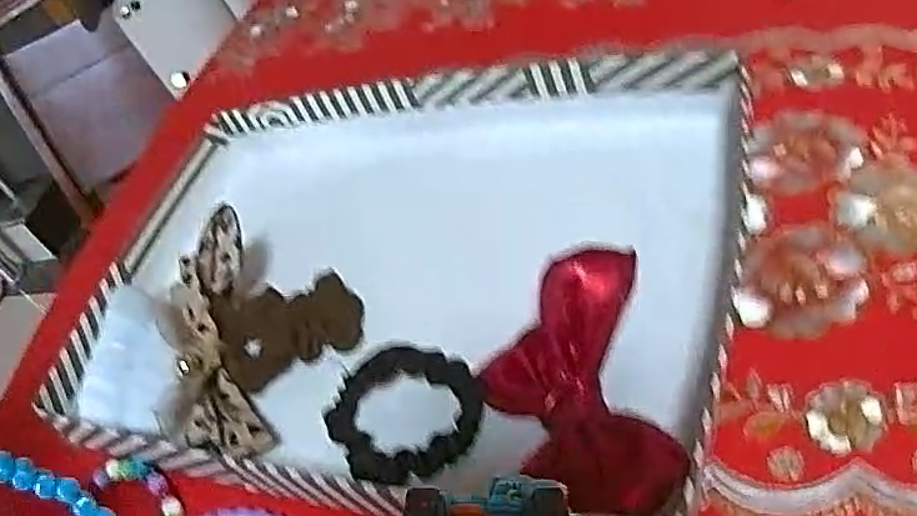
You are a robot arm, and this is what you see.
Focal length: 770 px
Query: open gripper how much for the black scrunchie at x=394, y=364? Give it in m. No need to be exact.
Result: 0.06 m.
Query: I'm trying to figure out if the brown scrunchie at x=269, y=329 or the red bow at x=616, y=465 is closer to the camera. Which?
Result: The red bow.
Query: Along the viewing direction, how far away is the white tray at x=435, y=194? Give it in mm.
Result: 391 mm.
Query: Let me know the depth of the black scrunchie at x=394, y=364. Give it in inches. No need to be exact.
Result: 12 in.
